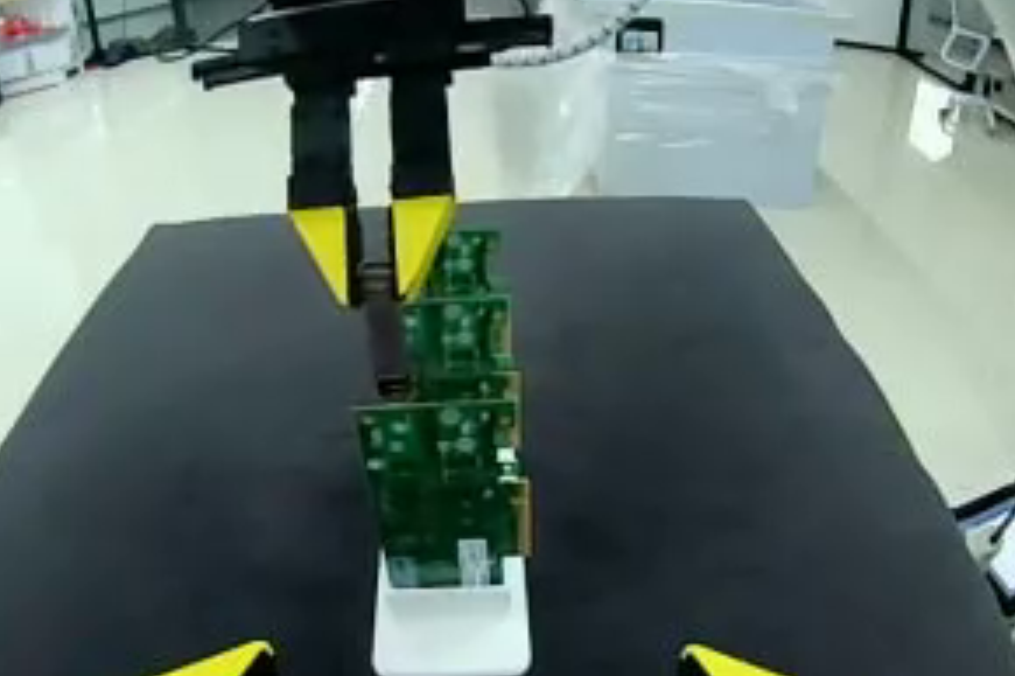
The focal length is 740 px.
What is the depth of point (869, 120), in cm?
355.6
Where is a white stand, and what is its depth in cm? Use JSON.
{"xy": [432, 632], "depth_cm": 36.7}
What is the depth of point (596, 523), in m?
0.433
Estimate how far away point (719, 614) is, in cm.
37.7
